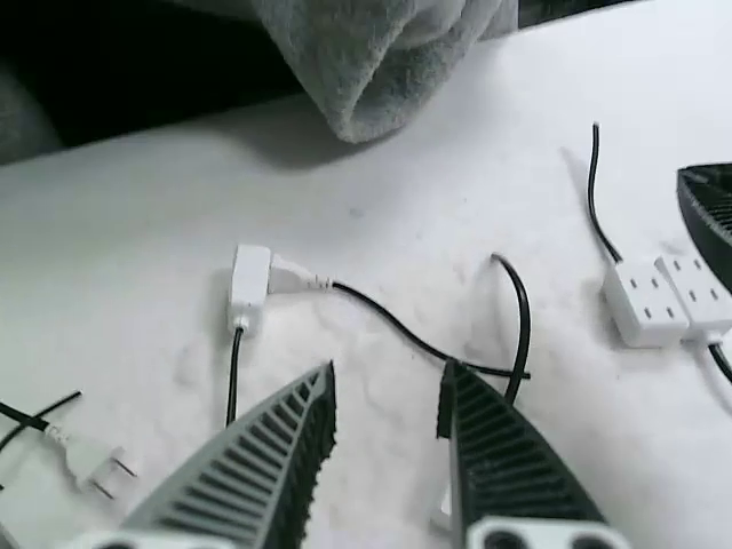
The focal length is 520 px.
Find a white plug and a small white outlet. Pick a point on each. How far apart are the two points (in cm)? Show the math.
White plug: pixel (705, 300), depth ≈ 27.0 cm
Small white outlet: pixel (649, 315), depth ≈ 26.7 cm
Gap in the image plane ≈ 3.2 cm
Depth gap = 27.0 - 26.7 = 0.3 cm
Distance = √(gap in the image plane² + depth gap²) = √(3.2² + 0.3²) = 3.2 cm
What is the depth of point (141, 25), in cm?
39.2
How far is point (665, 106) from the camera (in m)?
0.389
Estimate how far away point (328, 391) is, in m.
0.125
